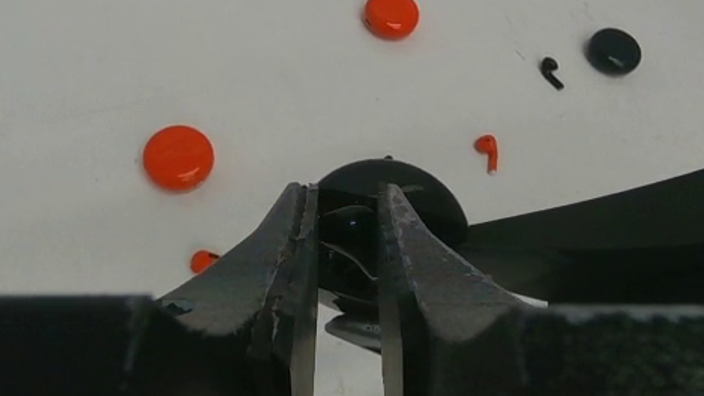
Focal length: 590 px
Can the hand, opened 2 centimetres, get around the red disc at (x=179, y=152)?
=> No.
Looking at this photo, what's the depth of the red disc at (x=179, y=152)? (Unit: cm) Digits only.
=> 41.6
